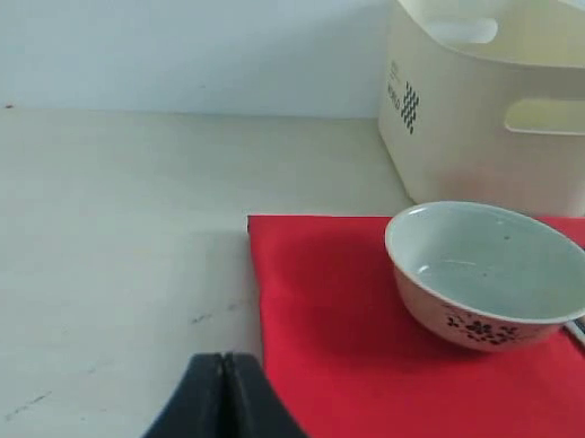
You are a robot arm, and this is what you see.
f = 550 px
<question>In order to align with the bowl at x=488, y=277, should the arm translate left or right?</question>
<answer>right</answer>
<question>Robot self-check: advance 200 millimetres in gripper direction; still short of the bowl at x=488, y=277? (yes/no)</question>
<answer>yes</answer>
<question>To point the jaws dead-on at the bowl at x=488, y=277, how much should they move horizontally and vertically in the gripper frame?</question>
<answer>right 185 millimetres, then down 86 millimetres</answer>
